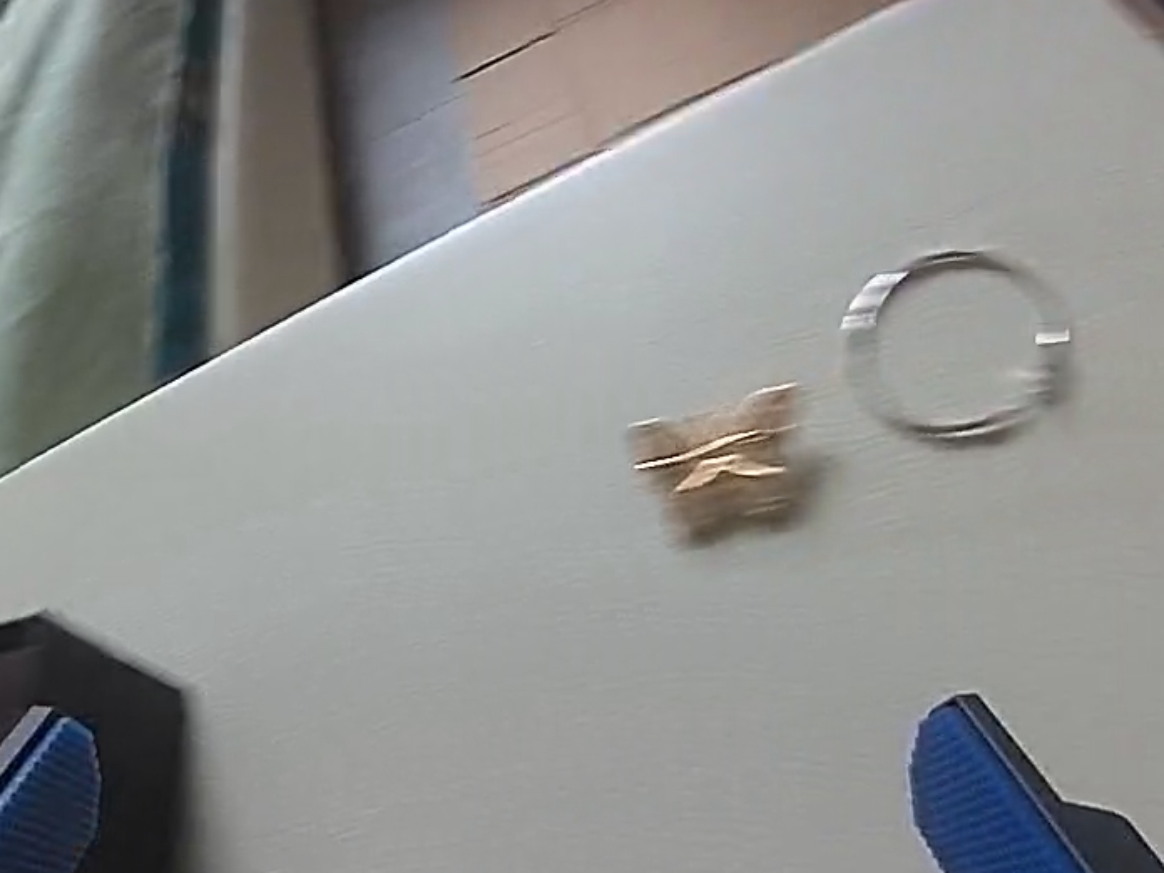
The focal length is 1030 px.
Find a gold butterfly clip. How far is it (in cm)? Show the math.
Pixel: (721, 480)
Endpoints: (651, 488), (794, 449)
Span in pixels = sqrt((794 - 651)^2 + (488 - 449)^2) = 148 px
Physical span ≈ 3.6 cm
Distance = focal length * physical span / span in pixels = 1030 * 3.6 / 148 = 25.1 cm
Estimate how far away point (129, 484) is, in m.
0.34
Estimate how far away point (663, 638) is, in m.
0.23
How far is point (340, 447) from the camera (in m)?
0.31
